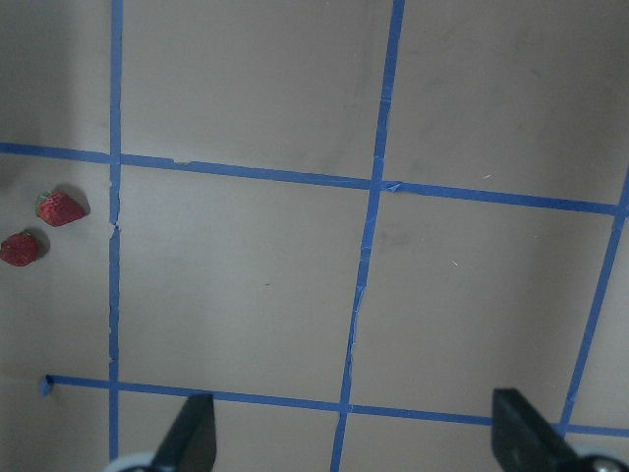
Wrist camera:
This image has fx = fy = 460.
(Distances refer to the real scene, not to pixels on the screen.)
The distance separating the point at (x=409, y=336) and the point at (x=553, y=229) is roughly 17 centimetres.
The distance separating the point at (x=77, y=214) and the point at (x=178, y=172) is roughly 10 centimetres.
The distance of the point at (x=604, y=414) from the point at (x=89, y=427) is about 55 centimetres.
